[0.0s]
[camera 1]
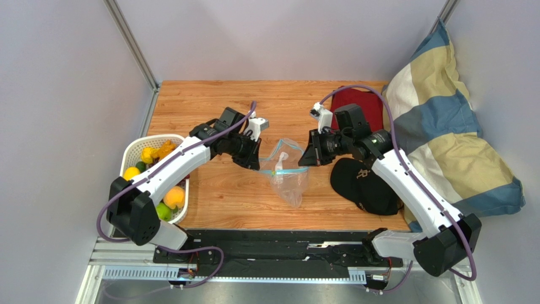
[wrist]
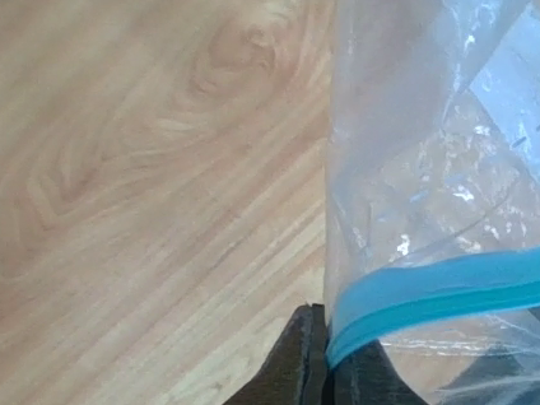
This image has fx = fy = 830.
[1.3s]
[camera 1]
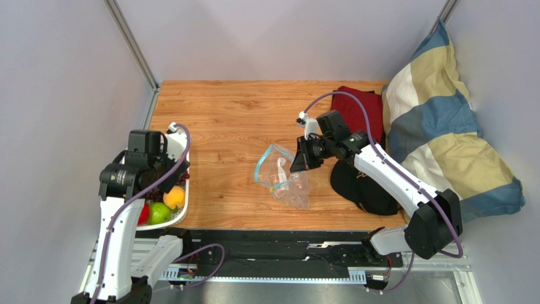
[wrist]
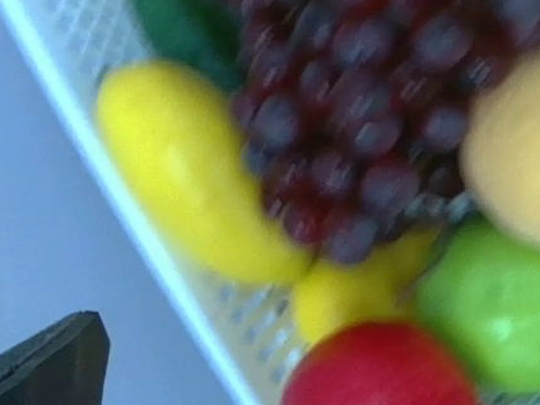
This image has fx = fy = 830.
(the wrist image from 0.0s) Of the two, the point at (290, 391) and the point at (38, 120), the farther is the point at (38, 120).
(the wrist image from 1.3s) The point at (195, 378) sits 463 millimeters from the camera.
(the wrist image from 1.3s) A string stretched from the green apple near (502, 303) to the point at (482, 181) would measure 50 millimeters.
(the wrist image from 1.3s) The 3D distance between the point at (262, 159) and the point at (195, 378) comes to 175 millimeters.
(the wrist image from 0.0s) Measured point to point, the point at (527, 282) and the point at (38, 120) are 175 millimeters apart.
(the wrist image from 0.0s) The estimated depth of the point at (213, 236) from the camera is 298 millimeters.
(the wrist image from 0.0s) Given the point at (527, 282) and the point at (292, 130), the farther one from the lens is the point at (292, 130).
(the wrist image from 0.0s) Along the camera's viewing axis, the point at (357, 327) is 128 millimeters out.
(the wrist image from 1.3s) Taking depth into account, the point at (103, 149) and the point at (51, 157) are 60 millimeters apart.
